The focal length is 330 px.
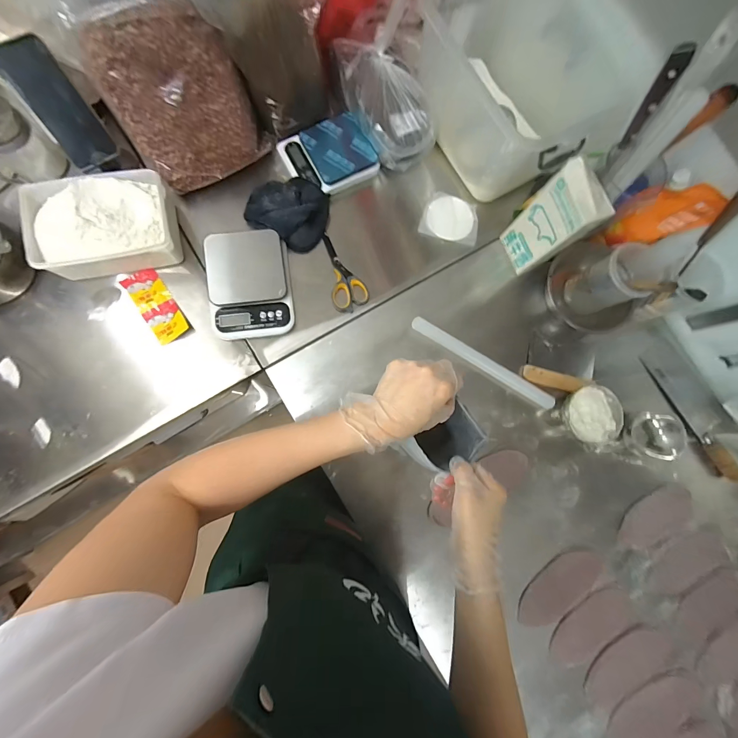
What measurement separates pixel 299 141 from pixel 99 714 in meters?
0.795

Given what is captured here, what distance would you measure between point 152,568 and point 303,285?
0.505 metres

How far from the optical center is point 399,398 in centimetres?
35.5

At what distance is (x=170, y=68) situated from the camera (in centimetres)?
49.0

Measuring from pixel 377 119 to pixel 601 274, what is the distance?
514 mm

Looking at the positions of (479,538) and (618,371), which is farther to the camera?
(618,371)

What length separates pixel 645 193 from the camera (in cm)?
56.1

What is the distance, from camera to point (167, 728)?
0.143 metres

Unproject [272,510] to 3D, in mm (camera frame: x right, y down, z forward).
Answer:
(-146, 215, 498)

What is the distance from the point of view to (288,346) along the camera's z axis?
62.7cm

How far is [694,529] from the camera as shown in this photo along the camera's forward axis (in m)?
0.684

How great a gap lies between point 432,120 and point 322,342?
1.657ft

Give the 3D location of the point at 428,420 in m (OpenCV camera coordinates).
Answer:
(0.066, 0.057, 0.362)

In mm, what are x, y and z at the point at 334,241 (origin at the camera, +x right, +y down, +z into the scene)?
(-151, -553, 1425)

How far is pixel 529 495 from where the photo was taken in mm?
656

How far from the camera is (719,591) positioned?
65.5 cm

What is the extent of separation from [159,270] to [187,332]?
13.2 centimetres

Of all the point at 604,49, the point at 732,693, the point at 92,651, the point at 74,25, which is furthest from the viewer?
the point at 732,693

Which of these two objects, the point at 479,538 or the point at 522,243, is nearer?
the point at 479,538

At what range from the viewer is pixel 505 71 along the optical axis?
28.38 inches

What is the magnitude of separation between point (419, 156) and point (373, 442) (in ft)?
2.032

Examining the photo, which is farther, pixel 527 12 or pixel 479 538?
pixel 527 12

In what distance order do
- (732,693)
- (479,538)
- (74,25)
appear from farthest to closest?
(732,693) > (74,25) > (479,538)
